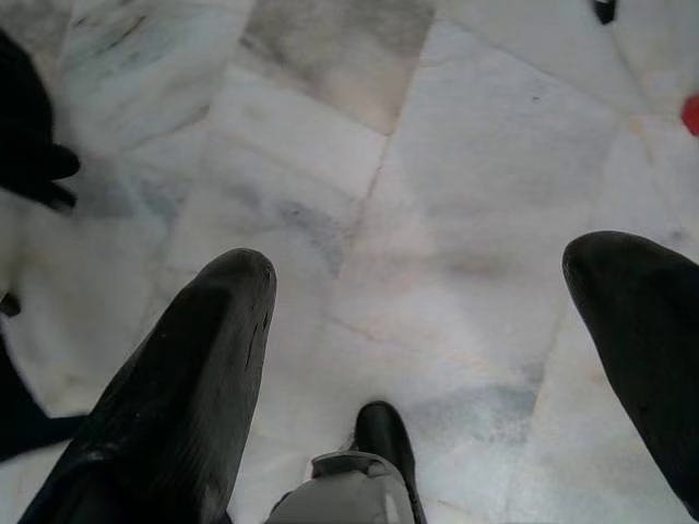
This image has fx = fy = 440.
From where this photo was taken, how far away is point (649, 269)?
Roughly 77 millimeters.
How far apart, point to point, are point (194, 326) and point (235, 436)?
23 millimeters or so.
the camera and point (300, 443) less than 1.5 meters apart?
Yes
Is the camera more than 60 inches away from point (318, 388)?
No
